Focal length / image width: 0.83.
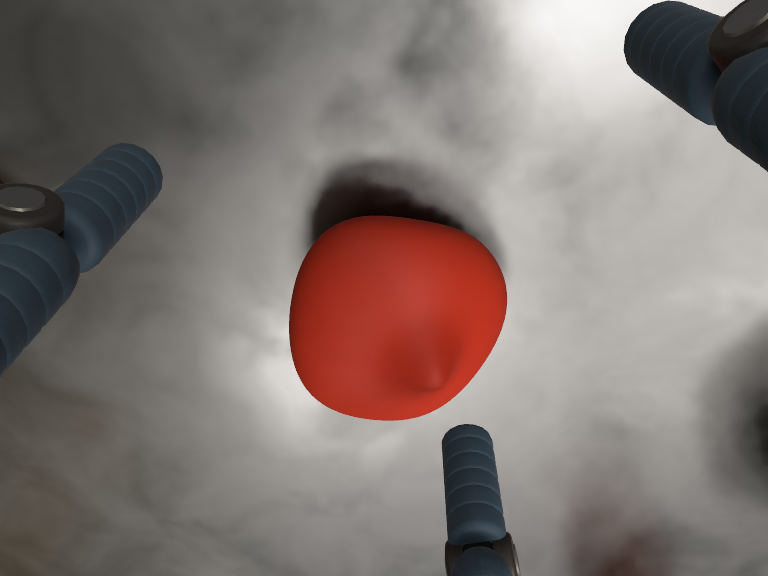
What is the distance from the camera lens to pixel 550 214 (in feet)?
0.817

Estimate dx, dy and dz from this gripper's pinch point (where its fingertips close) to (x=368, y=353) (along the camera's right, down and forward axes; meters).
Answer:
(-0.013, 0.035, 0.059)

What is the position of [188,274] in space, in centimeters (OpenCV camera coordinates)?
(-8.2, -0.6, 26.9)

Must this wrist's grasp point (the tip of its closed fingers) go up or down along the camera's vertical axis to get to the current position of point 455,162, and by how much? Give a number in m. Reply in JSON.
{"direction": "up", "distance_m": 0.035}

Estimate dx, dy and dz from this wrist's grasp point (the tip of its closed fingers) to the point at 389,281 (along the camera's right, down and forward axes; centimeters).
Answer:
(-0.6, 0.9, 5.2)

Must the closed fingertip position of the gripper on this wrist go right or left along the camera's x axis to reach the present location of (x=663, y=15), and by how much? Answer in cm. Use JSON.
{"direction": "right", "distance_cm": 4.7}

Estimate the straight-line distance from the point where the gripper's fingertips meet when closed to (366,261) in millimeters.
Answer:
54

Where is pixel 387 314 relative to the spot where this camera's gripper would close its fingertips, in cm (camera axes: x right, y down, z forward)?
(-0.7, 2.1, 5.4)

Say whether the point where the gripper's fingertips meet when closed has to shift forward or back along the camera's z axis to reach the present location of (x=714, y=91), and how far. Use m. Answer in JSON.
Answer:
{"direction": "back", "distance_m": 0.068}

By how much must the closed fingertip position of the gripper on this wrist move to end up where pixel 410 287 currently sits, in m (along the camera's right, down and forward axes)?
(0.001, 0.011, 0.052)

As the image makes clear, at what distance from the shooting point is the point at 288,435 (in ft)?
1.043

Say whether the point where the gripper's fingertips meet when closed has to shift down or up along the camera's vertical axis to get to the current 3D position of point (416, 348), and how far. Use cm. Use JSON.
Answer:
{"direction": "down", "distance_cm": 3.2}

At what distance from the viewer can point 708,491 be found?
1.081 feet

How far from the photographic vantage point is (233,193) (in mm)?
249

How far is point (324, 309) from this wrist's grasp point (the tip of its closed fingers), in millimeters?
66

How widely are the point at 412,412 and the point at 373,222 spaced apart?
78 mm

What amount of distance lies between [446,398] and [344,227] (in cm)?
8.0

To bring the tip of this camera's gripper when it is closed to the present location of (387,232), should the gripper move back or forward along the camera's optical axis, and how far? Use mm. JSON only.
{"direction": "forward", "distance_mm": 55}

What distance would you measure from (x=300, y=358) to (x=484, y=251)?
79 millimetres

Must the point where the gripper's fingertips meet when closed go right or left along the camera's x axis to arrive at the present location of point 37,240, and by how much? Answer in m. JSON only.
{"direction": "left", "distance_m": 0.068}
